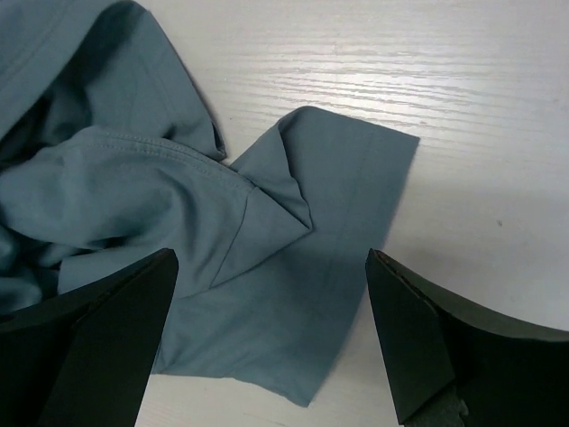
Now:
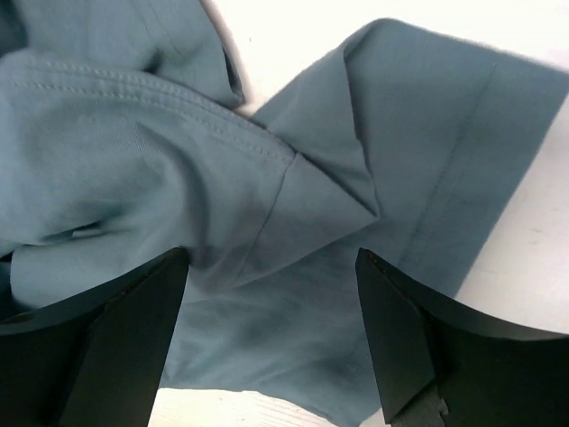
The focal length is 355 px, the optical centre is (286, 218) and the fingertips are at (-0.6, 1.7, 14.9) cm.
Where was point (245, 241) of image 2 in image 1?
[223, 247]
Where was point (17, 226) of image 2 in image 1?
[75, 232]
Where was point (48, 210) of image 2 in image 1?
[96, 222]
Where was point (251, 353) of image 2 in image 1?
[229, 343]
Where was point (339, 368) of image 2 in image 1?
[294, 351]
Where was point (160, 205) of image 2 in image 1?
[167, 221]
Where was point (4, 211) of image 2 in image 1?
[68, 222]
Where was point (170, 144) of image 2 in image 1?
[176, 182]
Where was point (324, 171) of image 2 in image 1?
[273, 198]
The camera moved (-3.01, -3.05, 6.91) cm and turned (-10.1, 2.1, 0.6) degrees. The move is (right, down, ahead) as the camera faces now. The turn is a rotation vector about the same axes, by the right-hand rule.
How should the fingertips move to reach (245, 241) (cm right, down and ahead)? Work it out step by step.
Match in image 1: (223, 247)
Lens distortion: small
Without the rotation = (223, 247) rotated by (10.1, -2.1, -0.6) degrees = (209, 185)
Parallax in y = 185 - 241 = -56 px
Pixels from centre = 185 - 218 = -33 px
Depth = (focal length * move down - pixels from centre * move ahead) / parallax = (355 * (-3.05) - (-33) * 6.91) / (-56) = (-1082.75 - (-228.03)) / (-56) = -854.72 / (-56) = 15.3 cm
Right of the camera = (x - centre x) * depth / focal length = (245 - 286) * 15.3 / 355 = -1.8 cm
Down from the camera = (y - centre y) * depth / focal length = (241 - 218) * 15.3 / 355 = 1.0 cm
From the fingertips = (right, down, depth) - fingertips = (-1.8, 1.0, 15.3) - (-0.6, 1.7, 14.9) = (-1.2, -0.7, 0.4) cm
Is that point where the fingertips would close? maybe
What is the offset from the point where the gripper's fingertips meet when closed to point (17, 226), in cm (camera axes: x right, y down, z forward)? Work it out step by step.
Match in image 1: (75, 232)
Lens distortion: small
Without the rotation = (75, 232) rotated by (10.1, -2.1, -0.6) degrees = (55, 171)
Parallax in y = 171 - 226 = -55 px
Pixels from centre = 171 - 218 = -47 px
Depth = (focal length * move down - pixels from centre * move ahead) / parallax = (355 * (-3.05) - (-47) * 6.91) / (-55) = (-1082.75 - (-324.77)) / (-55) = -757.98 / (-55) = 13.8 cm
Right of the camera = (x - centre x) * depth / focal length = (17 - 286) * 13.8 / 355 = -10.5 cm
Down from the camera = (y - centre y) * depth / focal length = (226 - 218) * 13.8 / 355 = 0.3 cm
From the fingertips = (right, down, depth) - fingertips = (-10.5, 0.3, 13.8) - (-0.6, 1.7, 14.9) = (-9.9, -1.4, -1.1) cm
Is that point where the fingertips would close? no
